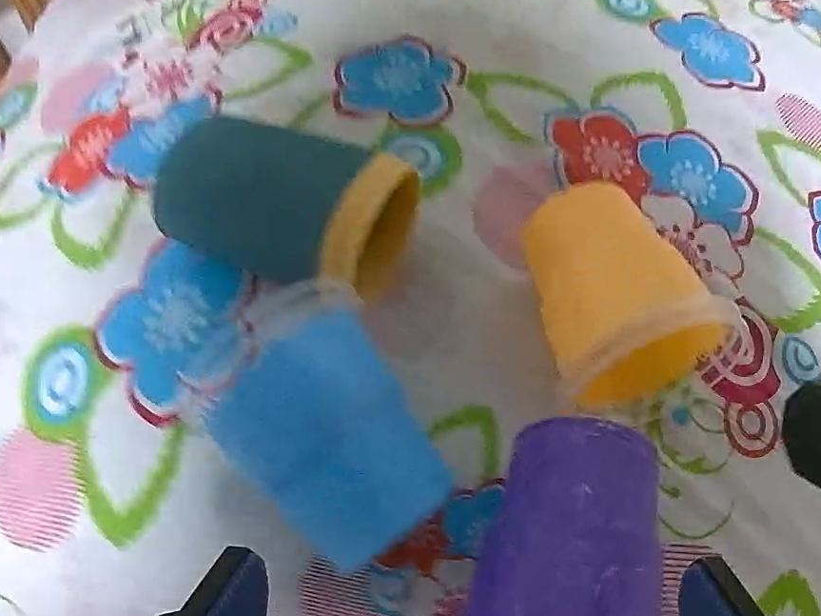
- Would pushing the blue cup @ (307, 412) to the left, as seen from the camera, move it toward the orange cup @ (630, 318)?
- No.
- Viewing this photo the right way up, on which side of the blue cup @ (307, 412) does the orange cup @ (630, 318) appear: right or left?
- Right.
- Sweeping a ruler's edge top-to-bottom across the picture, which object does it meet first, the purple cup @ (571, 563) or the blue cup @ (307, 412)?
- The blue cup.
- If you pan a magnifier upward starting at the photo's bottom edge, which of the purple cup @ (571, 563) or the blue cup @ (307, 412) does it pass over first?
- The purple cup.
- For the slowest grab of the purple cup @ (571, 563), should the gripper parked at the right or left edge of the picture be used?
- Left.
